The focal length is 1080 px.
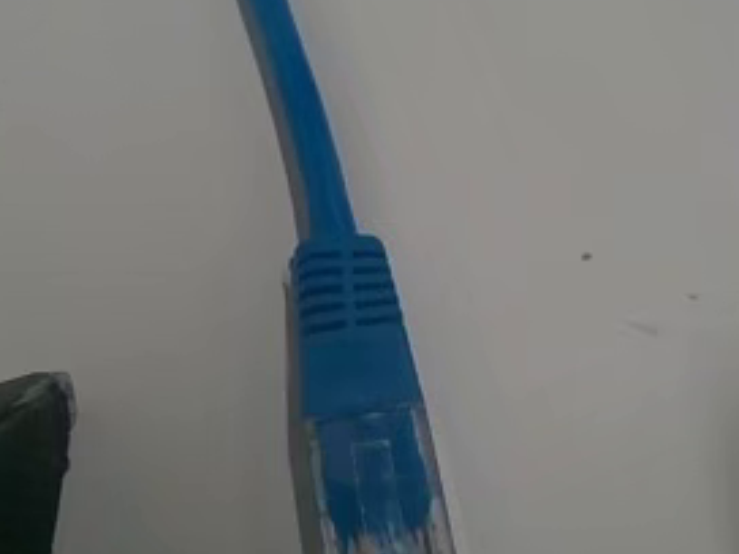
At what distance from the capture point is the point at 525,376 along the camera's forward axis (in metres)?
0.104

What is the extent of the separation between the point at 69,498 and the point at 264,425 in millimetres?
19

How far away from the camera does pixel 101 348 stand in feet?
0.345

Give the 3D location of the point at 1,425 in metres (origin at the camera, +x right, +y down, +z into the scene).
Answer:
(-0.029, 0.012, 0.083)

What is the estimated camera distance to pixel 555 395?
10.3cm

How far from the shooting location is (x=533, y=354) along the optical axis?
0.344ft

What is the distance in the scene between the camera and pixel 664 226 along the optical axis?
11.3cm

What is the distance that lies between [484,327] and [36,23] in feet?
0.209

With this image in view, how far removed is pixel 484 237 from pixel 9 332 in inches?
1.93

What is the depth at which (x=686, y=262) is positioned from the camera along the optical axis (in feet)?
0.363

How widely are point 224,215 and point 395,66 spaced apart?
2.7 centimetres

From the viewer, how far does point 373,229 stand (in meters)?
0.111

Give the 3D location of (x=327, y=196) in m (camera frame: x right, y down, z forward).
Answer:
(-0.004, -0.008, 0.108)

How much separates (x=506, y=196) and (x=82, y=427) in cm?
4.9

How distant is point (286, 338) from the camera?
10.6 centimetres

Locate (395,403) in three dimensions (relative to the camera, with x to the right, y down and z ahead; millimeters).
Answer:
(2, 11, 93)

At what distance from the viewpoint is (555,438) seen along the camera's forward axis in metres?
0.101
